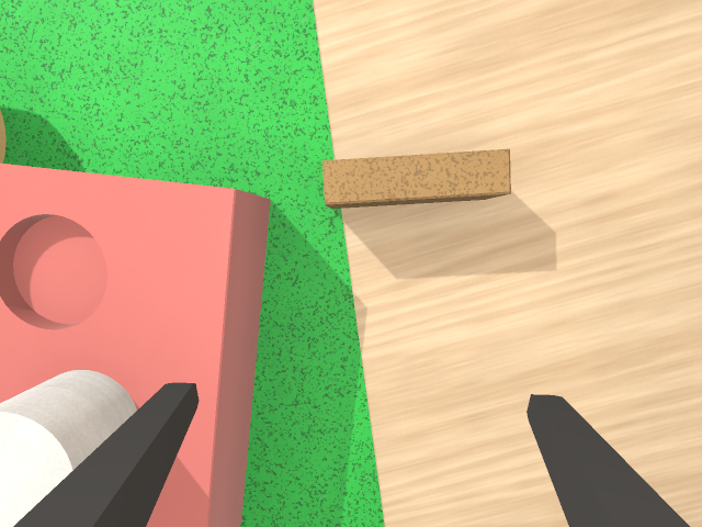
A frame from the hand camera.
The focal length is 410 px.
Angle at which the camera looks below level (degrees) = 85
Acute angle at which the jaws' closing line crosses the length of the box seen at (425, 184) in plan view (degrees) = 4
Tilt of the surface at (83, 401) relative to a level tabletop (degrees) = 90
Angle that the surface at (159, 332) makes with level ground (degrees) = 0
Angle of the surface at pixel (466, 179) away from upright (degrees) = 90
